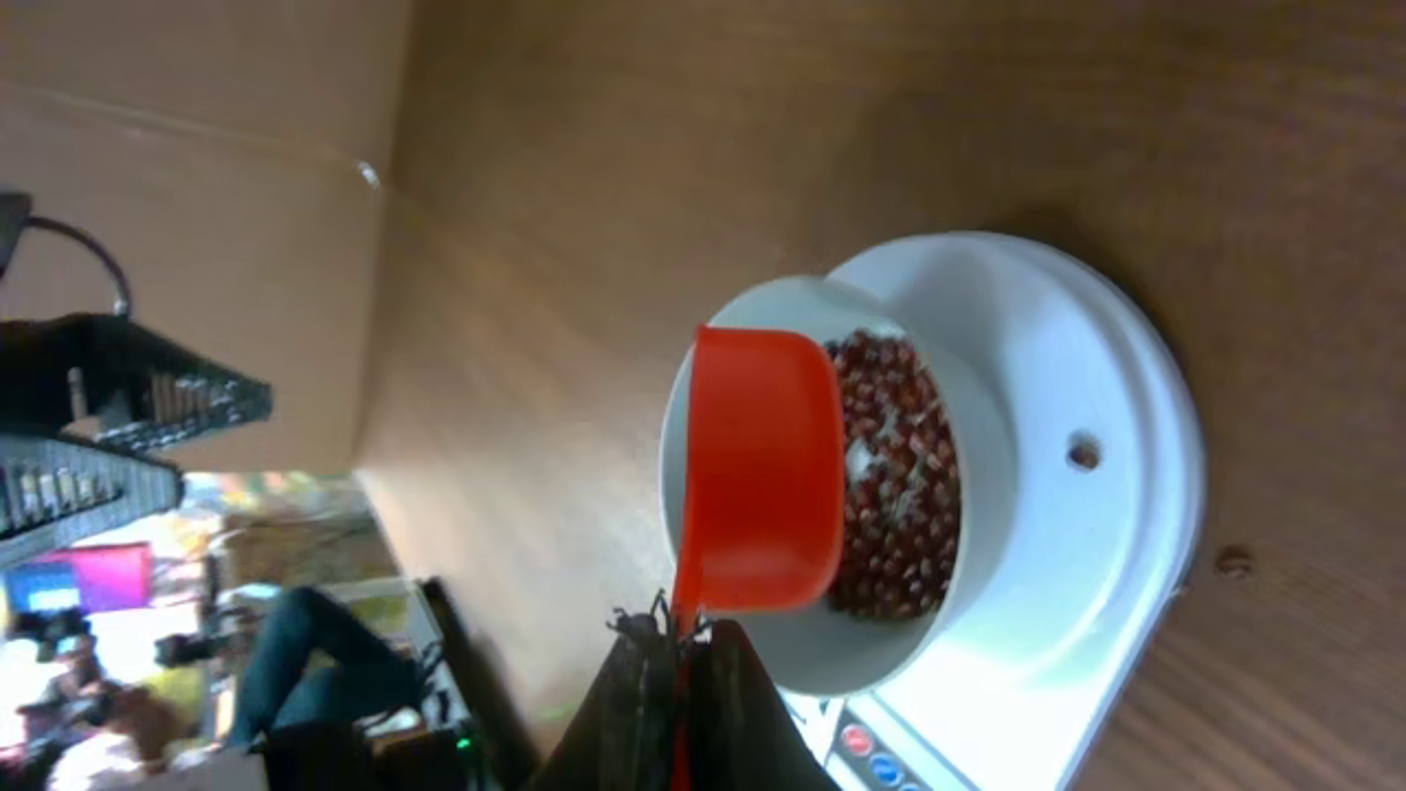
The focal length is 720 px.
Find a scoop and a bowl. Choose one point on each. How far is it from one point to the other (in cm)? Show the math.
Scoop: pixel (763, 497), depth ≈ 11.6 cm
Bowl: pixel (831, 655), depth ≈ 21.3 cm
Difference across the image ≈ 6.8 cm
Depth difference = 21.3 − 11.6 = 9.7 cm
Distance = √(difference across the image² + depth difference²) = √(6.8² + 9.7²) = 11.8 cm
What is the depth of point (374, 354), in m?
0.884
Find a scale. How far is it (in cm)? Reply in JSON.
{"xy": [983, 721], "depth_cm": 22.3}
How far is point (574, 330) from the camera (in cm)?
48.2
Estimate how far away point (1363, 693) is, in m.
0.171
